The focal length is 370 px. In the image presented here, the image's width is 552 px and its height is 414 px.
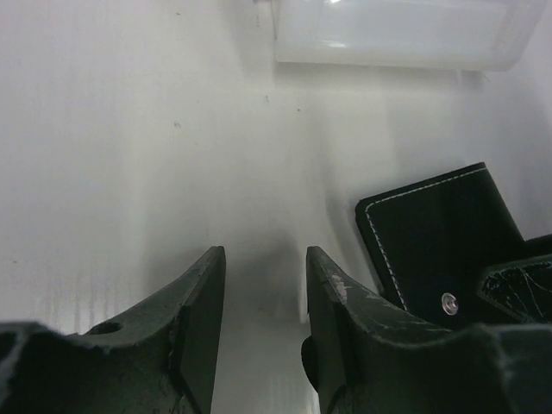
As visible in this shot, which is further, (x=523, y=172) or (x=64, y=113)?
(x=523, y=172)

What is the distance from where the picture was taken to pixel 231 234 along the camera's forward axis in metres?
0.157

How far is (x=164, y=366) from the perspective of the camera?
2.45 inches

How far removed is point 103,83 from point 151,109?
2.3 cm

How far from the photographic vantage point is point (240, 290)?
0.500 ft

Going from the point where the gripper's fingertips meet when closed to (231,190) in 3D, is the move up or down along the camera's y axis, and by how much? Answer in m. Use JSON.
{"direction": "up", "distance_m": 0.026}

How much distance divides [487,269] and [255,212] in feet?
0.333

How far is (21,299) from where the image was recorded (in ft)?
0.435

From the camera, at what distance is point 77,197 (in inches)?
5.73

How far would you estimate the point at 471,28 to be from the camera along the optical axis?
0.165m

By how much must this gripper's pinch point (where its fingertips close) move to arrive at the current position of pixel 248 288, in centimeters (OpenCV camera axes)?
(-0.7, 1.5, 0.4)

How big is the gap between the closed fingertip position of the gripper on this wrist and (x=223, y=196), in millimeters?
32

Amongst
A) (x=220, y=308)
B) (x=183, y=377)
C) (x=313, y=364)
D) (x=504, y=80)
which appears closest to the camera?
(x=183, y=377)

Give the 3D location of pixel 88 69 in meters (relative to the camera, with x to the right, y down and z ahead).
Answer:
(-0.081, -0.060, 0.159)

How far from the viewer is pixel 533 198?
202mm

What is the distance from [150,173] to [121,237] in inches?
1.13

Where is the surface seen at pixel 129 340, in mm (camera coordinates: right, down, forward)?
(-24, 22, 61)

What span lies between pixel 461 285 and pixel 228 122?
124 millimetres

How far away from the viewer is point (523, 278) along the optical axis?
0.459ft

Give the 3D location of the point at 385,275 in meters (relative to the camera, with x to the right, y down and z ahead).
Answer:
(0.045, 0.028, 0.153)

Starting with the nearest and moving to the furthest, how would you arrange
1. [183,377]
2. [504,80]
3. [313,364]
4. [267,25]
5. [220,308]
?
1. [183,377]
2. [220,308]
3. [313,364]
4. [267,25]
5. [504,80]

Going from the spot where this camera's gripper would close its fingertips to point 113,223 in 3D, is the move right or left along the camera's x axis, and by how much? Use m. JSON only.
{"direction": "left", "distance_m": 0.060}

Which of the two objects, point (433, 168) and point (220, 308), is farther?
point (433, 168)

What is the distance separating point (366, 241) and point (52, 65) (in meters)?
0.153

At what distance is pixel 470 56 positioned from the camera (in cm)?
17.3

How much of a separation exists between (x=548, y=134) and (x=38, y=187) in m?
0.264

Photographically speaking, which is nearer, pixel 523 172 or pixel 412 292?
pixel 412 292
